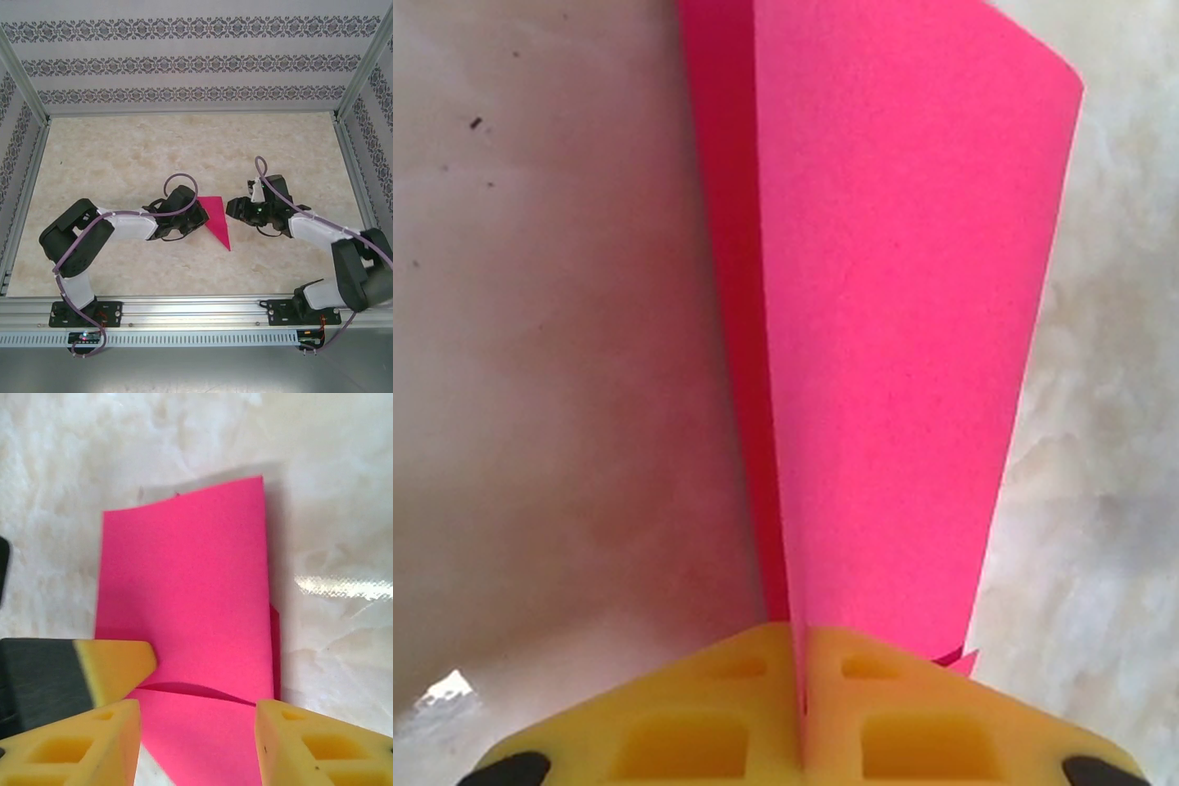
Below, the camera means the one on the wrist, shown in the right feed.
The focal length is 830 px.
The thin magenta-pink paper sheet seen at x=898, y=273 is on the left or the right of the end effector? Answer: right
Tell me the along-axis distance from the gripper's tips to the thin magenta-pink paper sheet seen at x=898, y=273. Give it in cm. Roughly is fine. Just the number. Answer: 5
